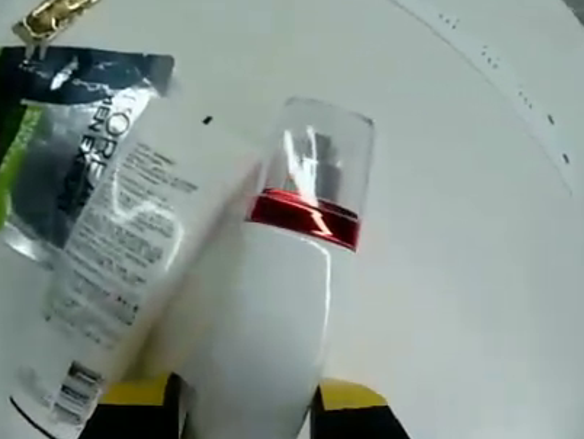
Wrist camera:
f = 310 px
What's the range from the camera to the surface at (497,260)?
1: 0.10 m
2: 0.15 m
2
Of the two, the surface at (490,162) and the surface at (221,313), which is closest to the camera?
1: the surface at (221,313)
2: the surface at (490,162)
1
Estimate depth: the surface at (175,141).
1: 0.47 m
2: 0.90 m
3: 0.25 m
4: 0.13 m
4
